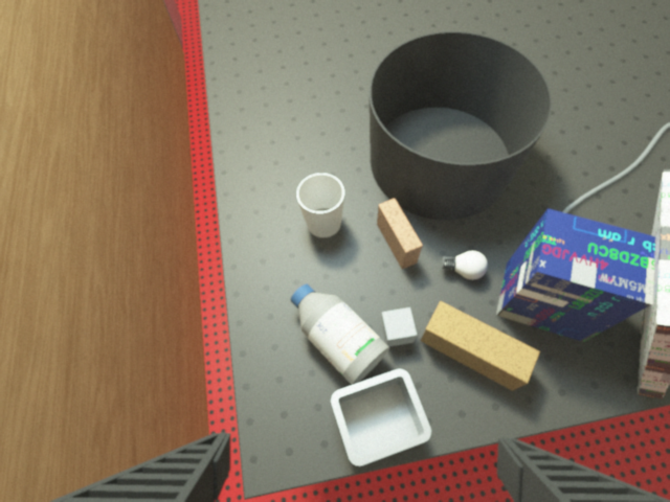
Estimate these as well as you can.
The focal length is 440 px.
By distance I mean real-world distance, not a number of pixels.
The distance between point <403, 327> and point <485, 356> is 94 mm.
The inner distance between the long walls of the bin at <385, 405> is 62 mm.
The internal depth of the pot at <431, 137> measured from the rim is 131 mm.
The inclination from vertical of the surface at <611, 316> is 0°.
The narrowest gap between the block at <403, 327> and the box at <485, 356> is 8 mm.
